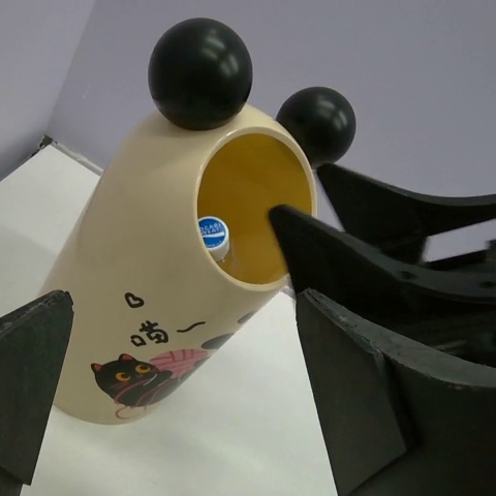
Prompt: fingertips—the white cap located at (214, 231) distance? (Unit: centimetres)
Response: I estimate 15.2 centimeters.

